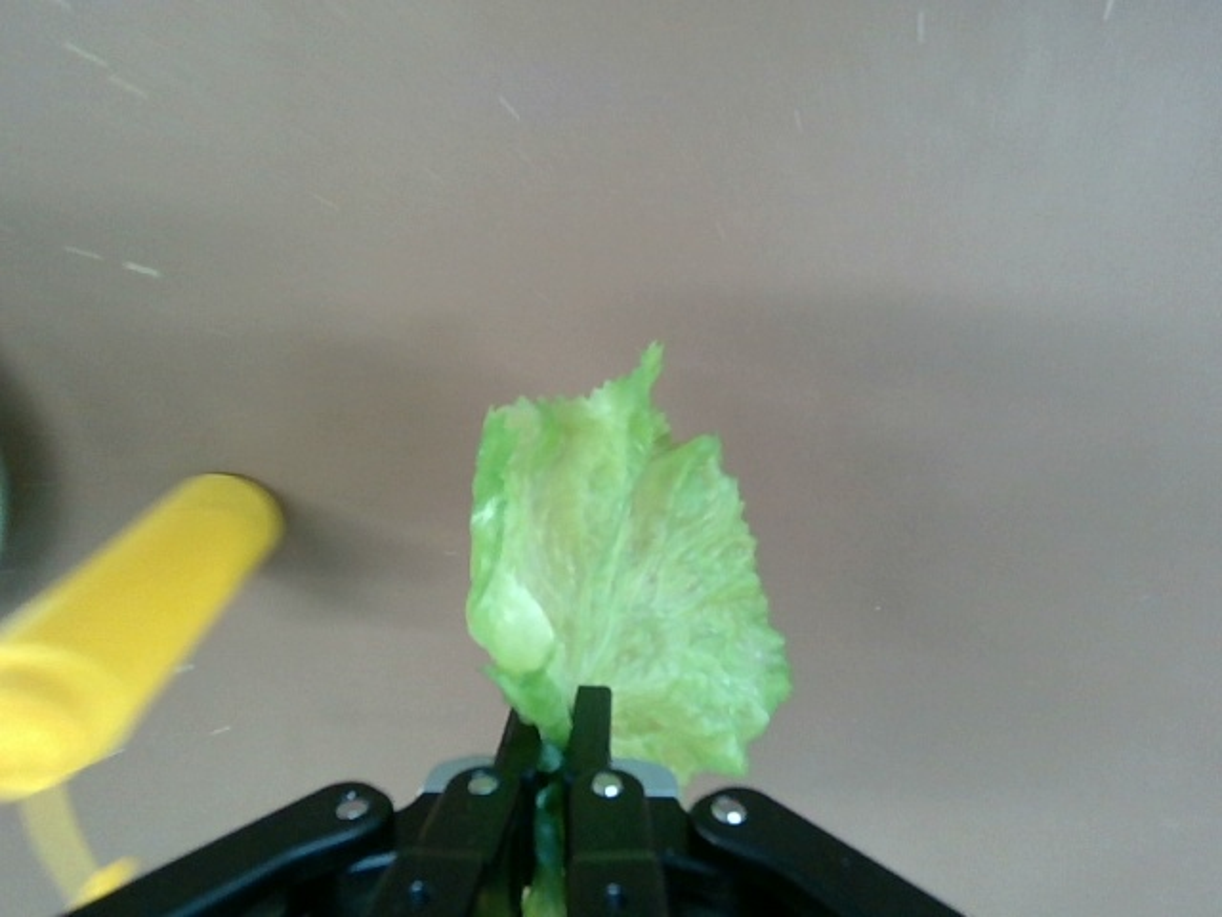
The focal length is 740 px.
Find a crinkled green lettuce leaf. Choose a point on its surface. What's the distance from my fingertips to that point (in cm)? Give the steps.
Where the fingertips would meet: pixel (567, 731), depth ≈ 16.4 cm
Crinkled green lettuce leaf: pixel (613, 545), depth ≈ 16.1 cm
Forward = object depth - fingertip depth = 16.1 - 16.4 = -0.3 cm
Right of the fingertips ≈ 1.0 cm
Down from the fingertips ≈ -4.2 cm
Distance = sqrt(forward^2 + right^2 + down^2) = sqrt((-0.3)^2 + 1.0^2 + (-4.2)^2) = 4.3 cm
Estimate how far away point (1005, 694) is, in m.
0.41
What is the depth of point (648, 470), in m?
0.17
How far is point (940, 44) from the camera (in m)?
0.28
